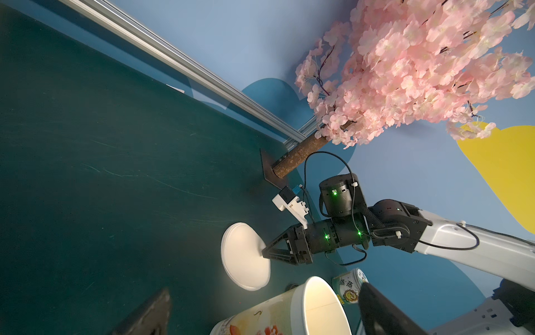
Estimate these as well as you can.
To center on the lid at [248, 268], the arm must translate left.
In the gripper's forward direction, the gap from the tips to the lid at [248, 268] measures 18.1 centimetres.
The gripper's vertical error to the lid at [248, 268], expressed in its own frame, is 21.1 centimetres down.
